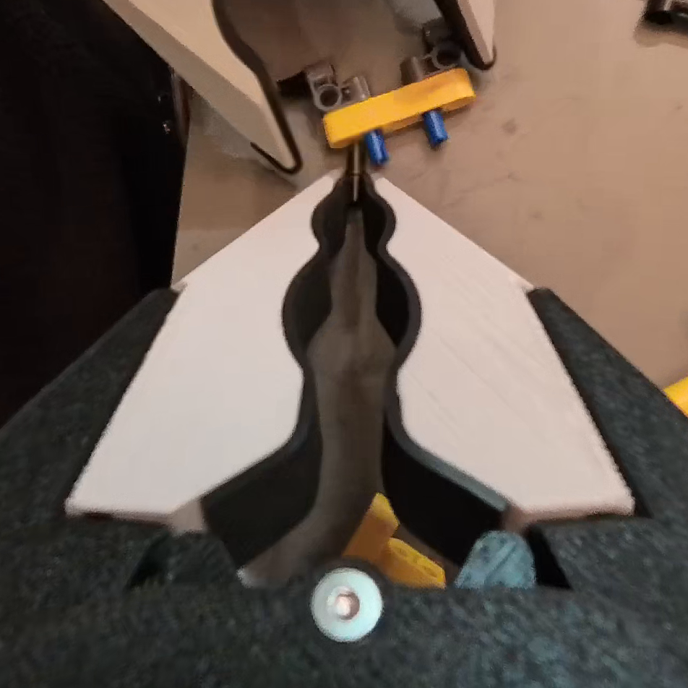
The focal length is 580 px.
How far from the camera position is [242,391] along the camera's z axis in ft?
0.27

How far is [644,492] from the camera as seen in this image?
0.07 metres

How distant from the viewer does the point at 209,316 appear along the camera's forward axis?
0.09m

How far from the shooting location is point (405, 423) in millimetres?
77

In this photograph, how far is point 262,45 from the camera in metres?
0.15

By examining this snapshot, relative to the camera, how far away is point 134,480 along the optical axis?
72 millimetres

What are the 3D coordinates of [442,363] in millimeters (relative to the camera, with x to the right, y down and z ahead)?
(14, 2, 84)

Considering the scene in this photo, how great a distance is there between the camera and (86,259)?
9.13 inches

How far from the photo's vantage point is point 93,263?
234 millimetres

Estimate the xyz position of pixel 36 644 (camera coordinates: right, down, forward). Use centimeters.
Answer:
(-2.6, 2.5, 5.6)

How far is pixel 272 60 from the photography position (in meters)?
0.15
